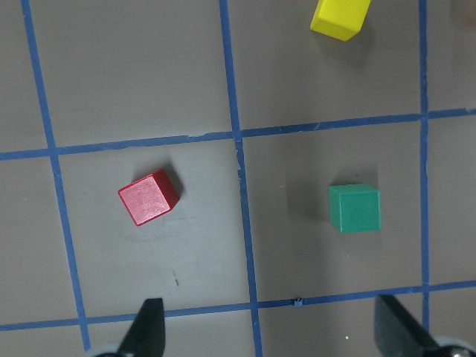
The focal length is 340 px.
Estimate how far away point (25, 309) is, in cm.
47.3
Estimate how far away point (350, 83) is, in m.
0.422
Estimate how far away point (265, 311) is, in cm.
47.7
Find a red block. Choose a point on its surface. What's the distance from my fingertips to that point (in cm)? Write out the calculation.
Where the fingertips would meet: at (266, 303), depth ≈ 16.0 cm
Red block: at (149, 197), depth ≈ 39.7 cm
Forward = object depth - fingertip depth = 39.7 - 16.0 = 23.7 cm
Right of the fingertips ≈ -11.7 cm
Down from the fingertips ≈ -3.6 cm
Total distance = sqrt(forward^2 + right^2 + down^2) = sqrt(23.7^2 + (-11.7)^2 + (-3.6)^2) = 26.7 cm
